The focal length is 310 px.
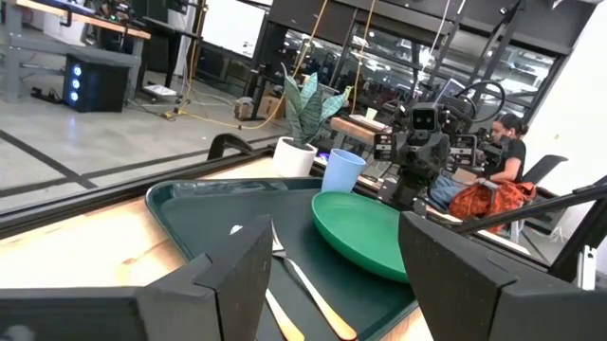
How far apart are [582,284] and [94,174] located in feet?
7.91

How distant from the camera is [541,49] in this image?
4186 mm

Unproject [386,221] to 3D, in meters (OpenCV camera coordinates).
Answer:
(0.158, 0.094, 0.606)

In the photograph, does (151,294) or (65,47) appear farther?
(65,47)

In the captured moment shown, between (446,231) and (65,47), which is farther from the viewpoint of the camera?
(65,47)

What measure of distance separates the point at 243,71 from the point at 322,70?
136.2cm

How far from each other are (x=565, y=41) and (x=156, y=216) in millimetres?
5110

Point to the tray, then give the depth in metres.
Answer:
(328, 250), 0.471 metres

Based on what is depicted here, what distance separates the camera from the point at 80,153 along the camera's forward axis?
2.20 meters

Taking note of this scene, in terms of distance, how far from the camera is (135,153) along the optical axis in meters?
2.49

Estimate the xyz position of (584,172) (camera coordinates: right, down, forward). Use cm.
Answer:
(333.3, -1.1, 364.0)

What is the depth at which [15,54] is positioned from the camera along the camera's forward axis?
8.363ft

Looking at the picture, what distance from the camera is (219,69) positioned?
202.37 inches

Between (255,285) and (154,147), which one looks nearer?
(255,285)

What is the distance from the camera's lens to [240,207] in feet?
1.64

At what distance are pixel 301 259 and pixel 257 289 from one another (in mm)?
350

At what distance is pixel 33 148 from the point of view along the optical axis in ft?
6.75

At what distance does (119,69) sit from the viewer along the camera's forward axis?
300.4cm
